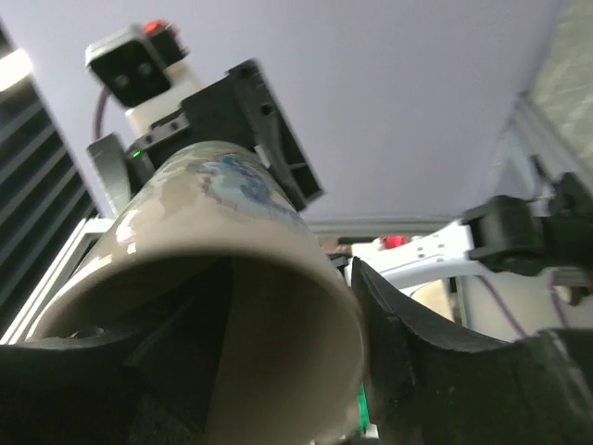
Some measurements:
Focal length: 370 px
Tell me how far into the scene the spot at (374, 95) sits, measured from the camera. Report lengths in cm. Roughly 63.0cm.
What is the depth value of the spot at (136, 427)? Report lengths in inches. Roughly 2.8in from the viewpoint.
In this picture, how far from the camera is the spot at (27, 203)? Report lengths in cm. About 219.6cm.
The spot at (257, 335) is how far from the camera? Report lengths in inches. 6.1in or so.
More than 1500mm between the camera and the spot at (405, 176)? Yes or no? no
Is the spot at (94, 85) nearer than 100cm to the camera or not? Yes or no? yes
